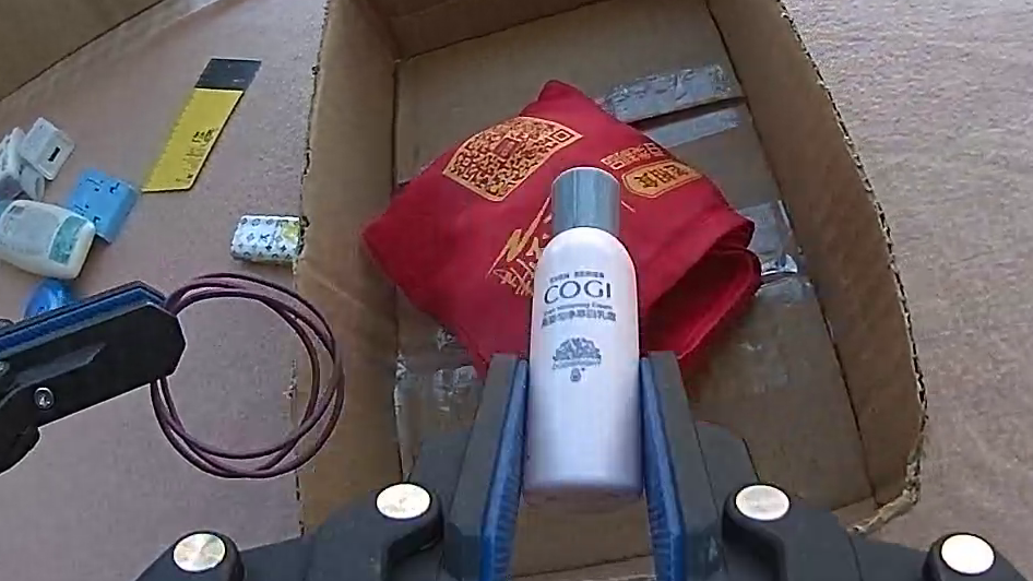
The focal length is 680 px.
the white bottle at (x=580, y=454) broader than 1.3 inches -> no
From the camera's point of view, is the white bottle at (x=580, y=454) or the red bag farther away? -> red bag
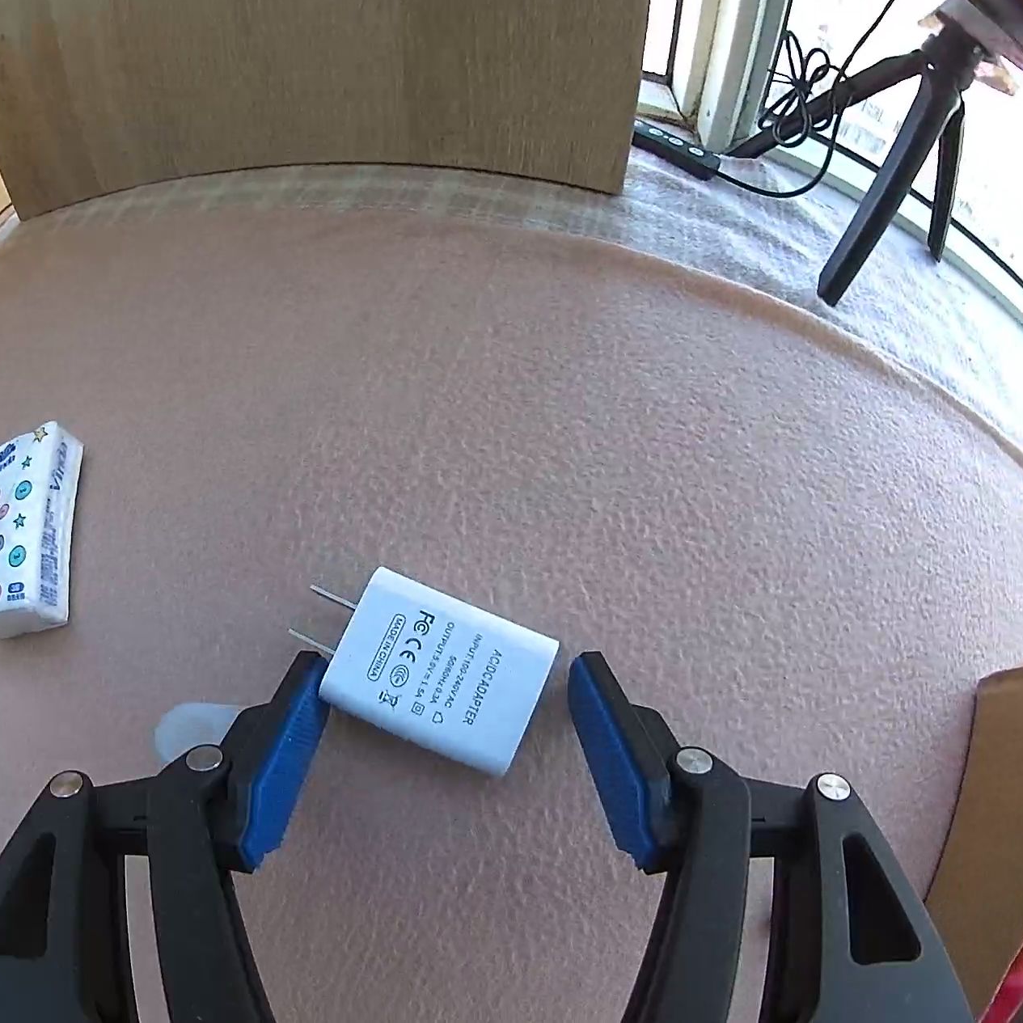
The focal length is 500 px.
the white plug-in charger broader than 4 inches -> no
